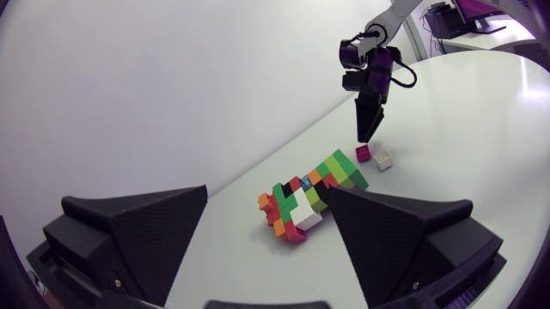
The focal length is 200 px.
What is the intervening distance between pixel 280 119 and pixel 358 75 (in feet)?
1.356

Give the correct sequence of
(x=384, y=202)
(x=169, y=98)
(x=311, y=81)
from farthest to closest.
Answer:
(x=311, y=81) > (x=169, y=98) > (x=384, y=202)

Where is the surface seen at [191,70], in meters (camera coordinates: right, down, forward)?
(-0.255, -0.236, 0.604)

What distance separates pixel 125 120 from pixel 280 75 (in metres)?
0.594

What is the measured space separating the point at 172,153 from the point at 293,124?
46.7 cm

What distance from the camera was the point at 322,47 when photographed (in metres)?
0.760

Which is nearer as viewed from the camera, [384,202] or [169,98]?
[384,202]

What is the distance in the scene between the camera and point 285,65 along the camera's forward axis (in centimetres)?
71.7

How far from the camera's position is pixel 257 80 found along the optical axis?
689 mm

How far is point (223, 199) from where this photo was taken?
606mm

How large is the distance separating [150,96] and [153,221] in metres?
0.642

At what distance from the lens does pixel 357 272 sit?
0.070m

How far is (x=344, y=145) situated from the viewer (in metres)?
0.497

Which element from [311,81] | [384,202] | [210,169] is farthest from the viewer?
[311,81]

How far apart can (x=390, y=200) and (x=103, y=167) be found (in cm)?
81.0

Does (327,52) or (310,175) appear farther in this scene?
(327,52)

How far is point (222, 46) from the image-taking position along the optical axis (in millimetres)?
627

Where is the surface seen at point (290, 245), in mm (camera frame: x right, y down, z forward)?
(43, 183, 299)

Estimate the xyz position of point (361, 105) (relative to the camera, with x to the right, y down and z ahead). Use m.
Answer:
(0.174, -0.063, 0.323)

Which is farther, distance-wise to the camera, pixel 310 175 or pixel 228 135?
pixel 228 135

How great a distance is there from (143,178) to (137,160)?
0.073 meters

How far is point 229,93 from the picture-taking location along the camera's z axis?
662mm

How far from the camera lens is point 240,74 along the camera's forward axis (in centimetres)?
66.4
